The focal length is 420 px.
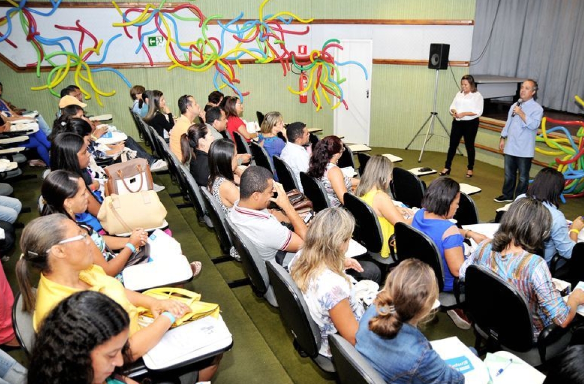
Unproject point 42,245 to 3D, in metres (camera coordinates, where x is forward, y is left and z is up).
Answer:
(1.83, 1.08, -0.23)

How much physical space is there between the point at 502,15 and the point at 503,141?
4503 mm

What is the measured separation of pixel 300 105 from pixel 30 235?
762 centimetres

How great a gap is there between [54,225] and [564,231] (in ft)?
10.3

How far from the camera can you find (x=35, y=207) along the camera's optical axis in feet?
16.5

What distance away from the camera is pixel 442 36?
7.68 m

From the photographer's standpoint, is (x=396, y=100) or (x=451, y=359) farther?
(x=396, y=100)

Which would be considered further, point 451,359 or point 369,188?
point 369,188

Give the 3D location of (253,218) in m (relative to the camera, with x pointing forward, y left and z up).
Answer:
(2.83, 0.25, -0.17)

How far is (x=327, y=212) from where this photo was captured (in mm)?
2231

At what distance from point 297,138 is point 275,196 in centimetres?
114

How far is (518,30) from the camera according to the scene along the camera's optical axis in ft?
28.6

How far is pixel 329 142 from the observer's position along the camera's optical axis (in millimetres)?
3903

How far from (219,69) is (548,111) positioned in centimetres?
661

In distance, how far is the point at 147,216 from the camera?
2899mm

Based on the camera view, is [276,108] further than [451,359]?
Yes

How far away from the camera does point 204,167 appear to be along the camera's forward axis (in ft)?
13.9

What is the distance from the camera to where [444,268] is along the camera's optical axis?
283cm

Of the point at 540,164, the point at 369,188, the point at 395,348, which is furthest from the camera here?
the point at 540,164

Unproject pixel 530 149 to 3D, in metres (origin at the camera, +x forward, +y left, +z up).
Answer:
(5.37, -3.01, 0.53)

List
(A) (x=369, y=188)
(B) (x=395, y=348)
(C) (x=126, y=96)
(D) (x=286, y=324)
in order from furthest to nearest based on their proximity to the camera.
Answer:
(C) (x=126, y=96), (A) (x=369, y=188), (D) (x=286, y=324), (B) (x=395, y=348)

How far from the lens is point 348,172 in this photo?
465 centimetres

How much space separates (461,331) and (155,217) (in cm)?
238
